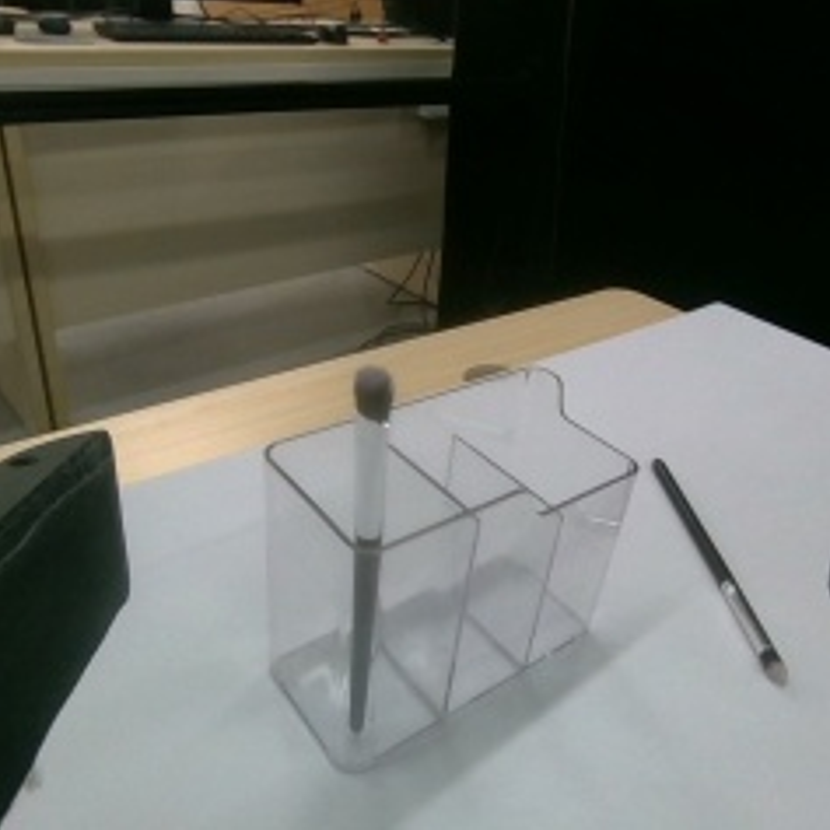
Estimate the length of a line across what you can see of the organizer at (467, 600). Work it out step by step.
Real size ≈ 14.5 cm
Edge pixels: (270, 637), (594, 436)
Size in pixels = sqrt((594 - 270)^2 + (637 - 436)^2) = 381 px
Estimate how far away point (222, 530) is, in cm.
35.9
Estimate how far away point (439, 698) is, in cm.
26.8
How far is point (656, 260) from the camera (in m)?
1.353
